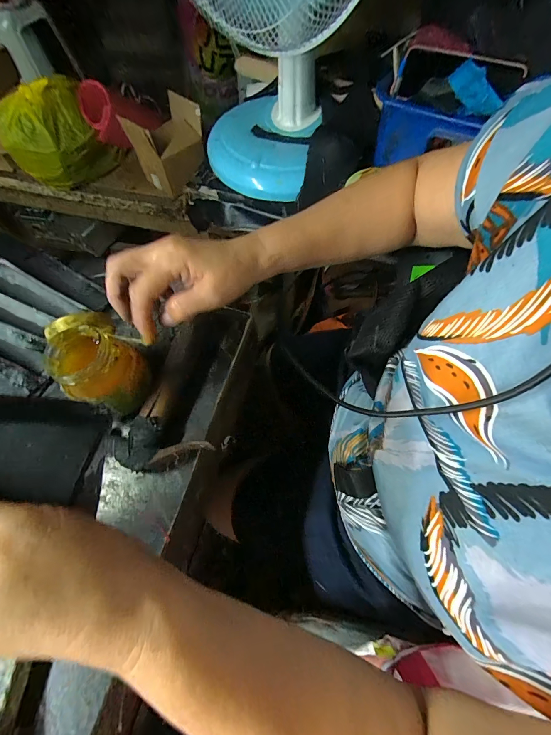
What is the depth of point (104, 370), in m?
0.263
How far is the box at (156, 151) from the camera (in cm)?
86.0
